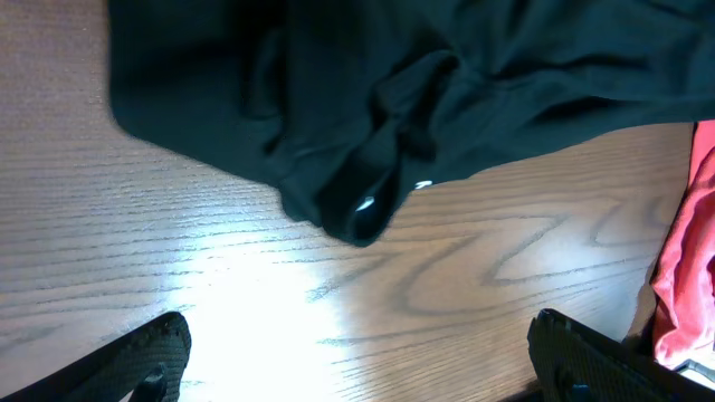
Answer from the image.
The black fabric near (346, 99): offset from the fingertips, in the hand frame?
Left: 0.01 metres / up: 0.03 metres / forward: 0.17 metres

